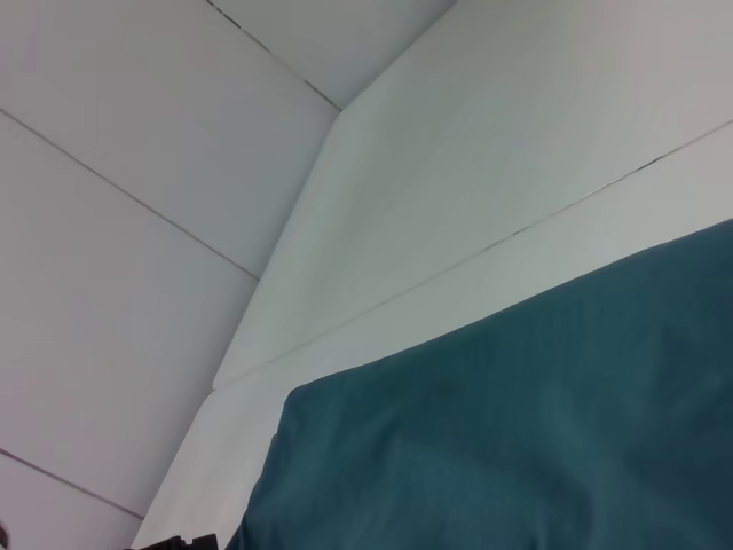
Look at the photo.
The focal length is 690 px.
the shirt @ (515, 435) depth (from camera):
38.3 centimeters
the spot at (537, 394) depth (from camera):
38.8 centimeters
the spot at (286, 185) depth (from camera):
117.4 centimeters
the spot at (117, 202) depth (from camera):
100.3 centimeters
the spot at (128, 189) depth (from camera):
102.0 centimeters
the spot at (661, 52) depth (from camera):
49.1 centimeters
